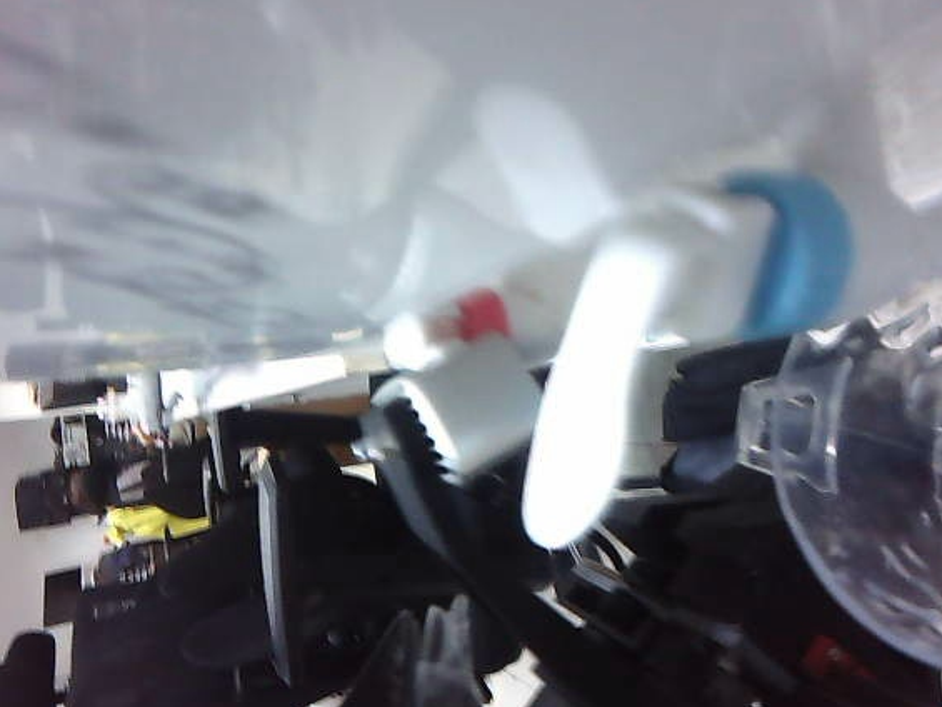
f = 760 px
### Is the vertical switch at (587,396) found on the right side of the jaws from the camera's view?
yes

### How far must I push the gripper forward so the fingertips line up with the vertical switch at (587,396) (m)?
about 0.027 metres

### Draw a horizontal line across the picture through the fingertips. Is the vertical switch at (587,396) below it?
no

